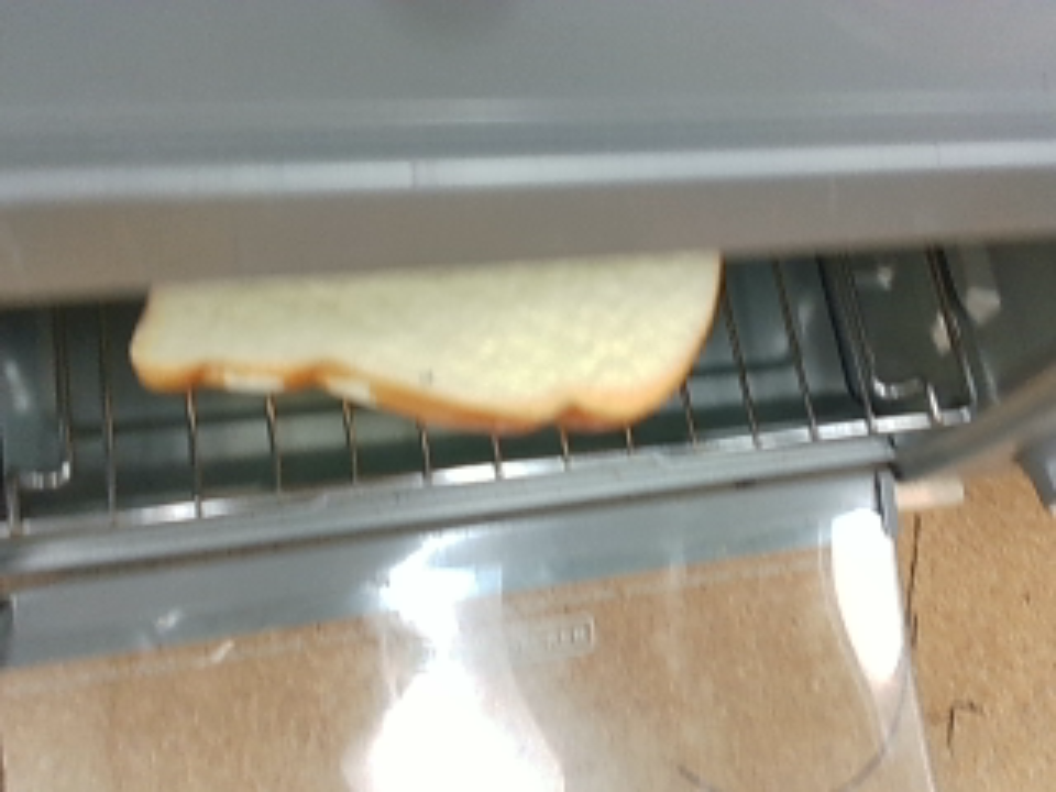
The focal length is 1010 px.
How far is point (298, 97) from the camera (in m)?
0.15
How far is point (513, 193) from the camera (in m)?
0.16
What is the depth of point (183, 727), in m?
0.34
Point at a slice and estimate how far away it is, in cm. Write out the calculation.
Position in the image: (579, 341)
Opposite edges: (137, 372), (703, 336)
Size in pixels = √((703 − 137)² + (372 − 336)²) = 567 px
Real size ≈ 13.3 cm
Depth = focal length × real size / size in pixels = 1010 × 13.3 / 567 = 23.7 cm
